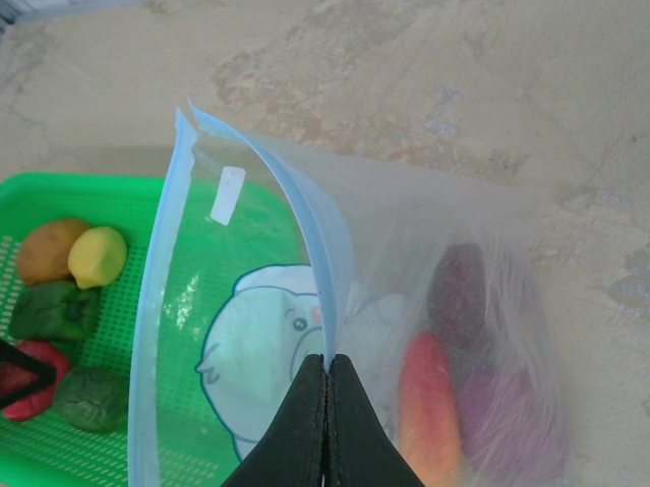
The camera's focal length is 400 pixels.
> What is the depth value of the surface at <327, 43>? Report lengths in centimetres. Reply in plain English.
Relative to the camera, the surface at <327, 43> sits at a depth of 46.0 cm.
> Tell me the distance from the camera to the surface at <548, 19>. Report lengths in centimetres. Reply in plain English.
The estimated depth of the surface at <548, 19> from the camera is 38.6 cm.
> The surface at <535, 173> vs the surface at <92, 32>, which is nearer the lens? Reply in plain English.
Depth-wise, of the surface at <535, 173> and the surface at <92, 32>, the nearer is the surface at <535, 173>.
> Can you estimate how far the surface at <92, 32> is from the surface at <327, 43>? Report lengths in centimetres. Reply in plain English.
The 3D distance between the surface at <327, 43> and the surface at <92, 32> comes to 39.7 cm.
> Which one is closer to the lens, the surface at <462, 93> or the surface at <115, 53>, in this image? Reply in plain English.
When the surface at <462, 93> and the surface at <115, 53> are compared by distance to the camera, the closer is the surface at <462, 93>.
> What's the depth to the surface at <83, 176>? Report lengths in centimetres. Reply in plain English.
The distance from the camera to the surface at <83, 176> is 38.8 cm.
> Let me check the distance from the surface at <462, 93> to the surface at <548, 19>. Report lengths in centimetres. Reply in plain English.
In the real scene, the surface at <462, 93> and the surface at <548, 19> are separated by 10.8 cm, point to point.
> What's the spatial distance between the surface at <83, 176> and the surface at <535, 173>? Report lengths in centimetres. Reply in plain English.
The distance of the surface at <83, 176> from the surface at <535, 173> is about 42.4 cm.
